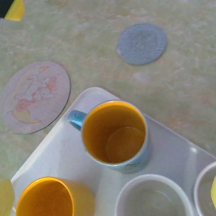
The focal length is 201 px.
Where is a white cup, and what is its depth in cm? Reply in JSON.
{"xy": [153, 205], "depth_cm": 29.9}
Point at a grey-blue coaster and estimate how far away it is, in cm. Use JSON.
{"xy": [141, 43], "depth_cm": 42.6}
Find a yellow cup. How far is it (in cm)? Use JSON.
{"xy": [44, 205], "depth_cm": 30.7}
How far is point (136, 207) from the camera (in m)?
0.30
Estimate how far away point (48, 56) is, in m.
0.49
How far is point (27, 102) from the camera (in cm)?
44.6
